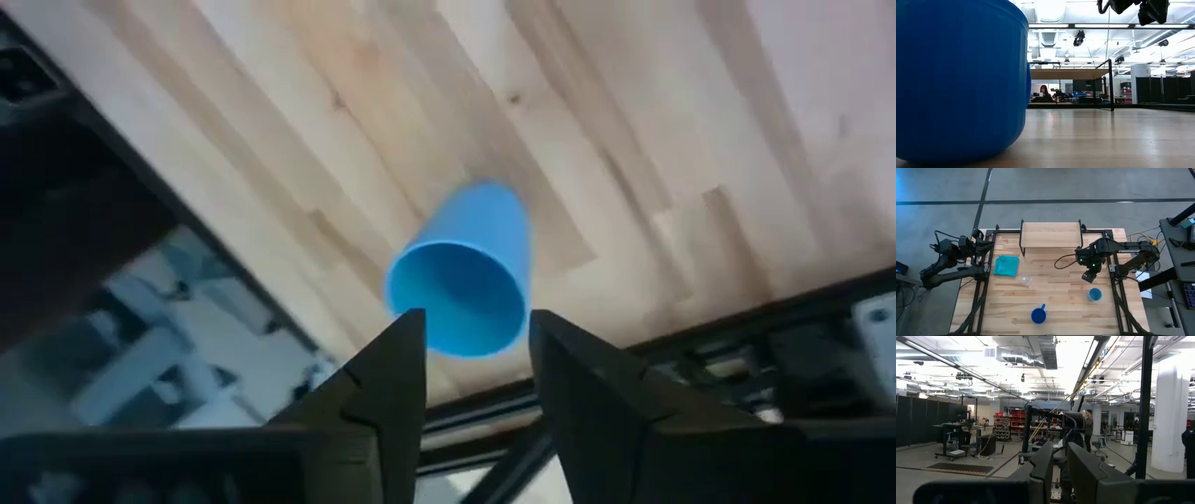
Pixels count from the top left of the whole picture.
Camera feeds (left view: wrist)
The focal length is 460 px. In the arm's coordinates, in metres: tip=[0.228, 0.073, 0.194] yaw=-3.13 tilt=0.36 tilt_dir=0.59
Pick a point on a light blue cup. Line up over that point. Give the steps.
Light blue cup: at (464, 273)
Going straight down, the gripper lands at: (564, 115)
Gap right in the picture ~ -0.049 m
Gap up in the picture ~ -0.099 m
Picture right, in the arm's axes = (cos(yaw), sin(yaw)) = (cos(-3.13), sin(-3.13)) = (-1.000, -0.012)
Picture up, in the arm's axes = (-sin(yaw), cos(yaw)) = (0.012, -1.000)
Move = gap right * picture right + gap up * picture up = -0.049 * (-1.000, -0.012) + (-0.099) * (0.012, -1.000) = (0.048, 0.100) m
New position = tip + move = (0.228, 0.073) + (0.048, 0.100) = (0.276, 0.173) m
Length of the move = sqrt(0.048**2 + 0.100**2) = 0.111 m
Lined up to begin with (within 0.02 m)? 0.111 >= 0.02, so no
